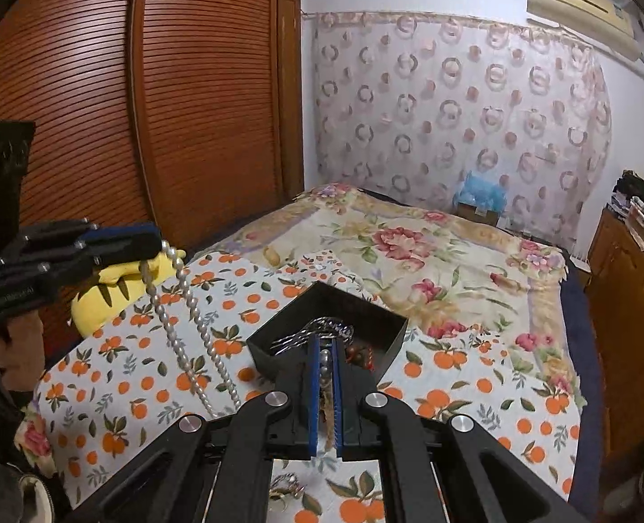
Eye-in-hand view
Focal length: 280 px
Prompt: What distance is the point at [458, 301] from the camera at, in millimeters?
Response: Roughly 792 mm.

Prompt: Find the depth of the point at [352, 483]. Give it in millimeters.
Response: Roughly 192 mm.

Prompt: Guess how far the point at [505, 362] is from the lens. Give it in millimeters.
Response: Roughly 563 mm.

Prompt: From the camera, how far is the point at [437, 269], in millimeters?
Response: Roughly 952 mm.

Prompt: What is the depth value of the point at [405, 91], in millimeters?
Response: Roughly 1669 mm.

